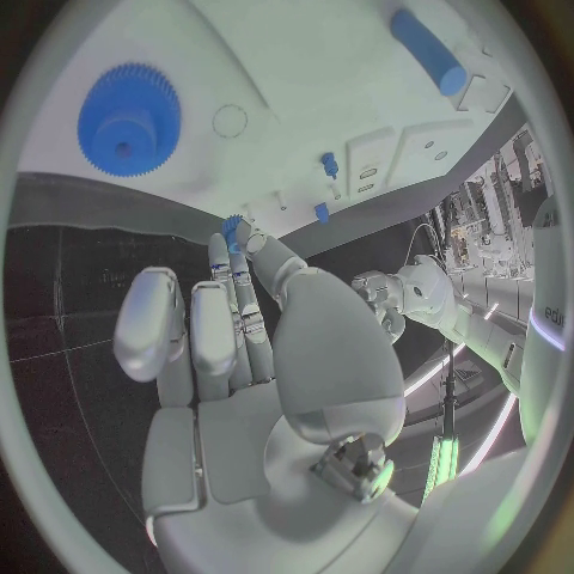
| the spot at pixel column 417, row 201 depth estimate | 32 cm |
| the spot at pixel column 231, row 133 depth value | 9 cm |
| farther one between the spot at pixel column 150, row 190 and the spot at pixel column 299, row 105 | the spot at pixel column 150, row 190 |
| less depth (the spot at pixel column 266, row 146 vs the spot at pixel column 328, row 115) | the spot at pixel column 328, row 115 |
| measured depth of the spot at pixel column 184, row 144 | 8 cm |
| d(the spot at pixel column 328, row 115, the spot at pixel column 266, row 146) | 5 cm |
